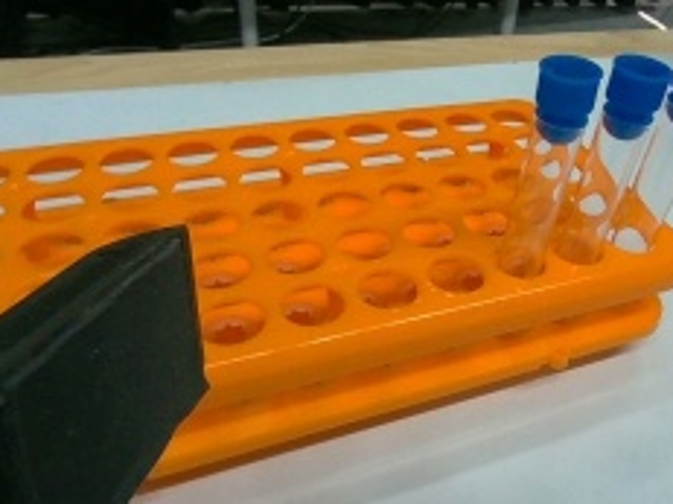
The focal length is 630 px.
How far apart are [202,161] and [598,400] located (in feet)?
0.577

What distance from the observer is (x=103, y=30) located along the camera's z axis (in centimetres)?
184.7

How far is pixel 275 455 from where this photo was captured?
0.660ft

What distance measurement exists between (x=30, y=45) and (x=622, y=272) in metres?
1.989

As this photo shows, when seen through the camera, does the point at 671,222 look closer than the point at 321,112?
Yes

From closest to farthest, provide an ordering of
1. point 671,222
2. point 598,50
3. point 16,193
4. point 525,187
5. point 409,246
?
1. point 525,187
2. point 409,246
3. point 16,193
4. point 671,222
5. point 598,50

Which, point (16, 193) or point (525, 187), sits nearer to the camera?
point (525, 187)

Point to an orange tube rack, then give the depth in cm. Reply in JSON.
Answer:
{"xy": [269, 257], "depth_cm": 20.1}

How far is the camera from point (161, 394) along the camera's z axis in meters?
0.082

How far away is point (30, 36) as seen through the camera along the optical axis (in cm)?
189.8

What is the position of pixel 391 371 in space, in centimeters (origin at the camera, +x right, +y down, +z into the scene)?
(1.7, 3.6, 19.2)

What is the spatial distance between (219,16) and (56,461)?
221.6 cm

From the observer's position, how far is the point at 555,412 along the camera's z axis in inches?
8.27

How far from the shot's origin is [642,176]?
0.188m

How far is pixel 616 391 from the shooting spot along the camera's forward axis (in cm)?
21.7

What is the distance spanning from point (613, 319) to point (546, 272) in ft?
0.126

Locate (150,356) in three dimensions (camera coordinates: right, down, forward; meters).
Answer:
(-0.022, 0.012, 0.080)

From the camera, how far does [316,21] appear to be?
2.063 metres
